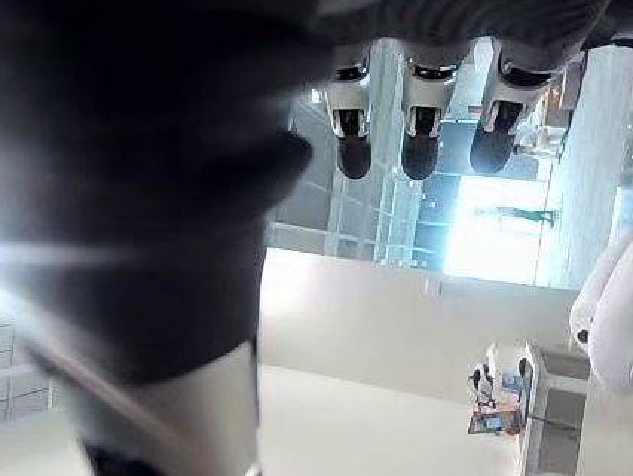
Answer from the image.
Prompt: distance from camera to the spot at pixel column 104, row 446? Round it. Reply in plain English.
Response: Its depth is about 3in.

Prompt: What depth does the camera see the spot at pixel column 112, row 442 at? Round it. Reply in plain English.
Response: I'd say 3in.

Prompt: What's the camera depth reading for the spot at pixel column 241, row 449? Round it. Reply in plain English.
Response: The camera is 3in from the spot at pixel column 241, row 449.

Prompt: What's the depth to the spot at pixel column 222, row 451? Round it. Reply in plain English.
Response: It's roughly 3in from the lens.

